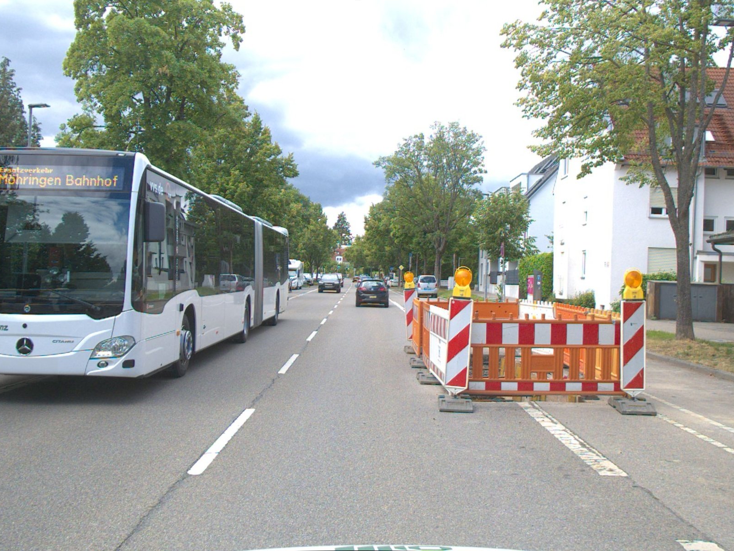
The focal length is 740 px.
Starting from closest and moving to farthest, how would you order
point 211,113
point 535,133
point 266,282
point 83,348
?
point 83,348
point 535,133
point 266,282
point 211,113

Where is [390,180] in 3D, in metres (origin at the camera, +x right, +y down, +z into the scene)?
(2.19, -8.62, 70.72)

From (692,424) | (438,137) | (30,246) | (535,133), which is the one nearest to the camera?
(692,424)

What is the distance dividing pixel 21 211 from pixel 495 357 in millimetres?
9633

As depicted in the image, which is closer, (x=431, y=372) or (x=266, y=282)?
(x=431, y=372)

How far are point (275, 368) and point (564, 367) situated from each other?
16.8 ft

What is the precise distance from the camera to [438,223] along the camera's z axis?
232 feet

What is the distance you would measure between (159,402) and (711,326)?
772 inches

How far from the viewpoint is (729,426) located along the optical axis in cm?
814

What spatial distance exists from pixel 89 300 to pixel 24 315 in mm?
804

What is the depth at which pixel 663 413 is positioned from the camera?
8823 mm

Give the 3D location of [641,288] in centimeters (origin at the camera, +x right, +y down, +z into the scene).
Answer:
(1166, 53, 3167)

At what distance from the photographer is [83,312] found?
9.15 m

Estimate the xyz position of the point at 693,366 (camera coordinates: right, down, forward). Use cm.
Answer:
(592, 157, 1354)

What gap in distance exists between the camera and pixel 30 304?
30.0 ft

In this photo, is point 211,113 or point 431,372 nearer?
point 431,372

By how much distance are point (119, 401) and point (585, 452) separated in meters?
5.54

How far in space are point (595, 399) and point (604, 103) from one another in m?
7.49

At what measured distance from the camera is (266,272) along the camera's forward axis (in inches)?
792

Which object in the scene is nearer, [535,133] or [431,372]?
[431,372]

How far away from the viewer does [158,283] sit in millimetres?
9611

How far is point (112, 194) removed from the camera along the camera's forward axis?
9.47 meters

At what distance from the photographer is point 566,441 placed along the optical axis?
7.19 meters
